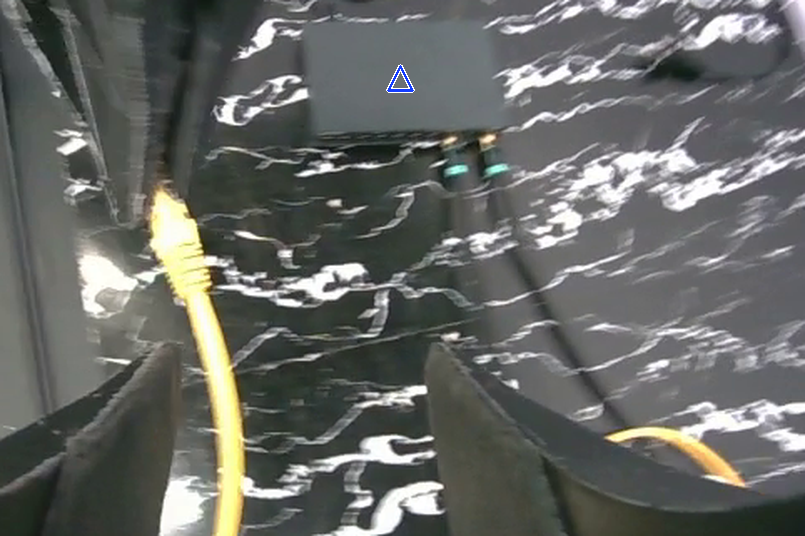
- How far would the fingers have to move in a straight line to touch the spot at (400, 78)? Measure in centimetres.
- 42.1 cm
